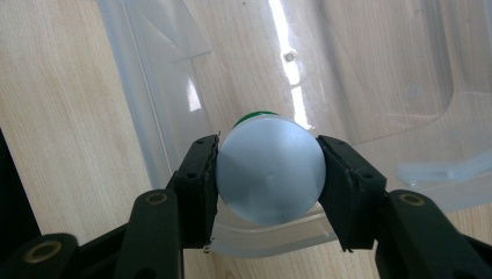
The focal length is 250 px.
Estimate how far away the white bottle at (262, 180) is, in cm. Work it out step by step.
Actual span ≈ 3.8 cm
Opposite edges: (239, 216), (300, 125)
Apparent span = √((300 − 239)² + (216 − 125)²) = 110 px
Distance = focal length × actual span / apparent span = 250 × 3.8 / 110 = 8.6 cm
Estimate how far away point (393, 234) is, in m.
0.061
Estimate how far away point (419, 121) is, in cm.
18.3
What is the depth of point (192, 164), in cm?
8.0
